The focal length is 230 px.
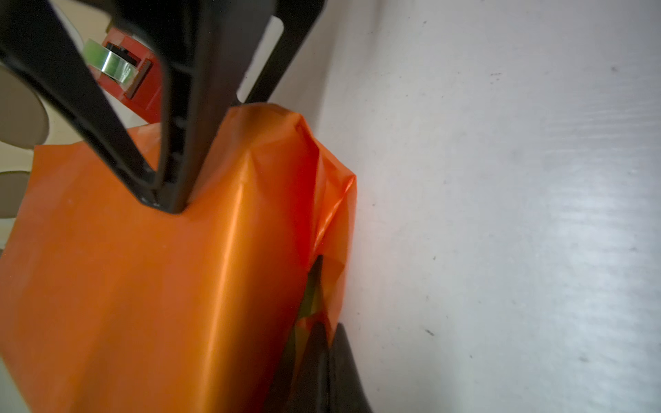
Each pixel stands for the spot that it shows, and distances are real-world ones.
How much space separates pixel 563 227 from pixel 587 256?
13 mm

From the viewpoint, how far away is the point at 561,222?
0.327 ft

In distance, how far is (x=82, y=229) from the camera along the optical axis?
122 millimetres

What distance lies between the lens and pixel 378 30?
0.572 feet

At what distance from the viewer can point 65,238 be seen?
125 millimetres

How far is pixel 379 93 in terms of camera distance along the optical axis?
0.519ft

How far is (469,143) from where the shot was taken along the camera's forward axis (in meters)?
0.124

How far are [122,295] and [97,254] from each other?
0.033 m

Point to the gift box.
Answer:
(310,303)

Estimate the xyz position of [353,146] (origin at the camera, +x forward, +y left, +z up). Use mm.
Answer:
(157, -16, 38)

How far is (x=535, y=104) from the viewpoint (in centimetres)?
11.6

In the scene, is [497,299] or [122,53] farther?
[122,53]

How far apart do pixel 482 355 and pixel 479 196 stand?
0.068 metres

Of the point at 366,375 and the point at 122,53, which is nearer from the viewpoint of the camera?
the point at 366,375

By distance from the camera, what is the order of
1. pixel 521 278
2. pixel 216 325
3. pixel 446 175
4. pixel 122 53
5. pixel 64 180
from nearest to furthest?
pixel 216 325
pixel 521 278
pixel 446 175
pixel 64 180
pixel 122 53

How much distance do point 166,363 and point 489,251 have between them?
0.136 m

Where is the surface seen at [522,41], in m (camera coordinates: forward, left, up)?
(0.126, -0.107, 0.086)

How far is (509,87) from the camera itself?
12.3cm
